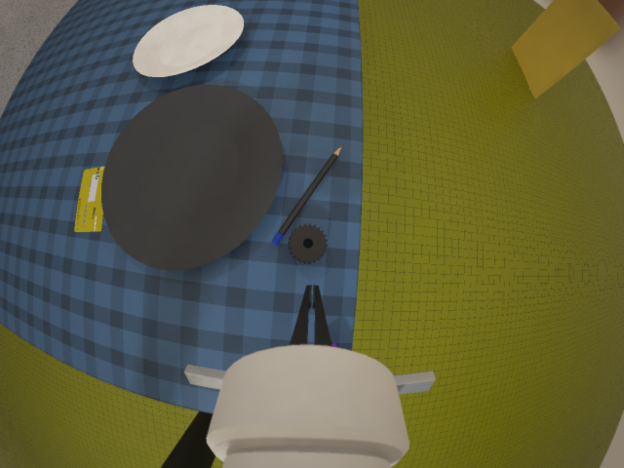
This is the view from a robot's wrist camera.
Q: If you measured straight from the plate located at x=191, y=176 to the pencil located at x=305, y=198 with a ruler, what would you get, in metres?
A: ~0.128m
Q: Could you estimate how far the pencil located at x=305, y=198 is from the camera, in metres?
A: ~0.263m
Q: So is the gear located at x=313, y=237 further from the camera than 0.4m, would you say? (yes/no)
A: no
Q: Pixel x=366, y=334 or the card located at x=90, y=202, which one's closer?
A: the card located at x=90, y=202
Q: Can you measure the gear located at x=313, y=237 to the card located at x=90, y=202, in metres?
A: ~0.288m
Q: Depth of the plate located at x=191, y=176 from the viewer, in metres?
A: ~0.260m
